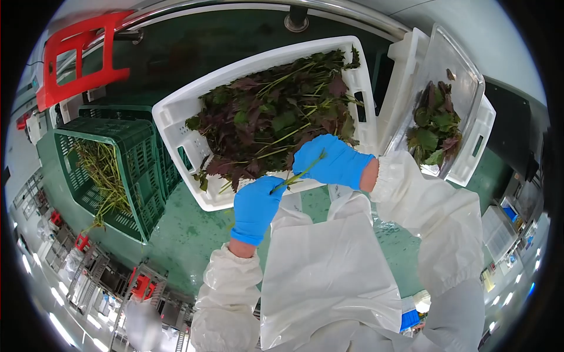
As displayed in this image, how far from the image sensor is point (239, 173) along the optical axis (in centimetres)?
60.5

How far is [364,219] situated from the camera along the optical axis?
1.746 feet

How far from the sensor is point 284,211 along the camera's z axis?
2.202 ft

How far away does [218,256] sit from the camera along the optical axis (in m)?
0.271

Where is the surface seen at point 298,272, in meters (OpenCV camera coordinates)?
(0.048, 0.273, 0.439)

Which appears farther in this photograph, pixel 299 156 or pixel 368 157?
pixel 299 156

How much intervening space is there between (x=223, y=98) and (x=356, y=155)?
0.513 m

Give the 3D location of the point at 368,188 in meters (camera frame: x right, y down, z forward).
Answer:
(0.135, 0.024, 0.254)

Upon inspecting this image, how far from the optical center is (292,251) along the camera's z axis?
0.507m

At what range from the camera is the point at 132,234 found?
0.529 meters

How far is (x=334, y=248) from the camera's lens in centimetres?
47.2

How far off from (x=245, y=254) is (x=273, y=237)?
1.176 ft

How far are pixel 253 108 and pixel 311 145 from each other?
28.5 centimetres

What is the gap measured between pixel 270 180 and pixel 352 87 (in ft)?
1.058

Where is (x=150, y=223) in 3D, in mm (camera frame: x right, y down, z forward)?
(-475, 188, 517)

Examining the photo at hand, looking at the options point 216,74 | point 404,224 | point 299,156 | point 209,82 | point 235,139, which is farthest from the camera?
point 235,139

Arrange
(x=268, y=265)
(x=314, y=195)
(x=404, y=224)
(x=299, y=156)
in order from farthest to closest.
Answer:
1. (x=314, y=195)
2. (x=268, y=265)
3. (x=299, y=156)
4. (x=404, y=224)

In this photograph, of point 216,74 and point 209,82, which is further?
point 209,82

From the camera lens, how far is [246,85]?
0.492m

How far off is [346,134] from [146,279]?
9.895 feet

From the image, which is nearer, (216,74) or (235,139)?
(216,74)

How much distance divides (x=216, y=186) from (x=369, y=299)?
59.8 cm

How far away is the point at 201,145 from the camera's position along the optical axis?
1.887 ft
